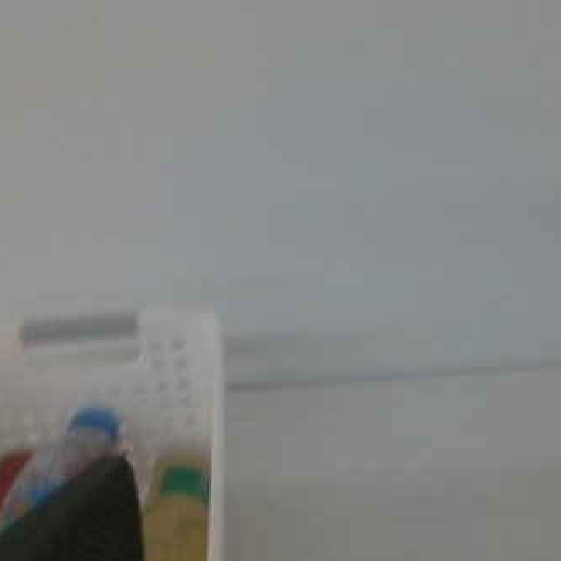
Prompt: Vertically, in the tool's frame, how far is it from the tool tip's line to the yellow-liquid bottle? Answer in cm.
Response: down 23.1 cm

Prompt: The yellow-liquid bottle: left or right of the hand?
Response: left

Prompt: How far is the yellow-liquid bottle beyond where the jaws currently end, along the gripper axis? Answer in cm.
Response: ~30.7 cm

